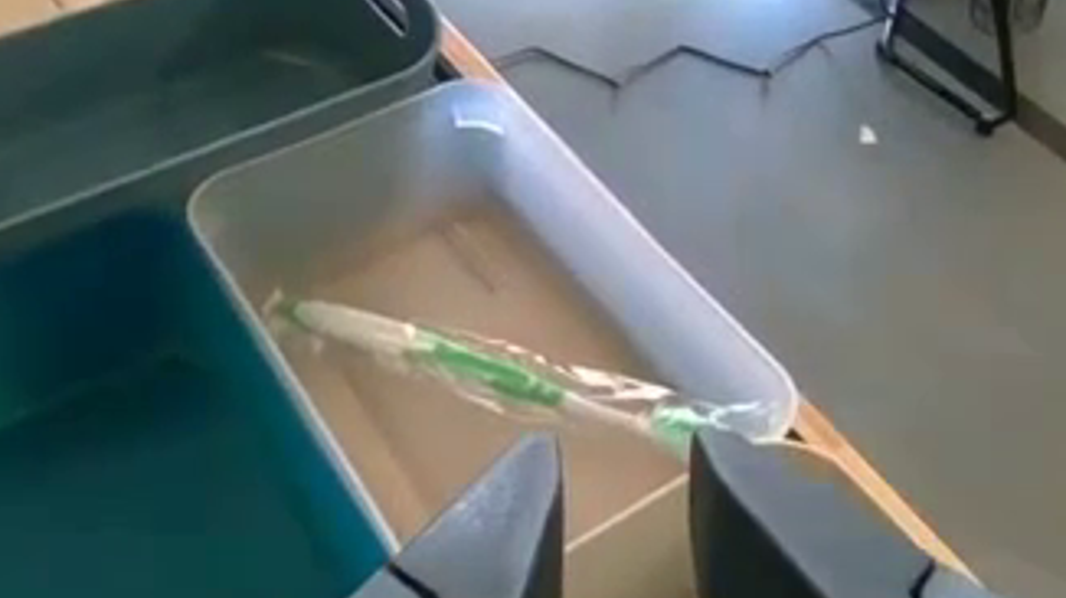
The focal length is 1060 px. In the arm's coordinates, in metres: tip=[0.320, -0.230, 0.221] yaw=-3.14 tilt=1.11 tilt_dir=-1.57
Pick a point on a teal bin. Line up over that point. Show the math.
Teal bin: pixel (96, 531)
Going straight down, the gripper lands: below the picture
Offset right in the picture ≈ -0.157 m
Offset up in the picture ≈ 0.117 m
Picture right, in the arm's axes = (cos(yaw), sin(yaw)) = (cos(-3.14), sin(-3.14)) = (-1.000, -0.002)
Picture up, in the arm's axes = (-sin(yaw), cos(yaw)) = (0.002, -1.000)
Move = offset right × picture right + offset up × picture up = -0.157 × (-1.000, -0.002) + 0.117 × (0.002, -1.000) = (0.157, -0.117) m
New position = tip + move = (0.320, -0.230) + (0.157, -0.117) = (0.477, -0.347) m
Length of the move = √(0.157² + (-0.117)²) = 0.196 m
Already lined up (within 0.02 m)? 0.196 ≥ 0.02, so no
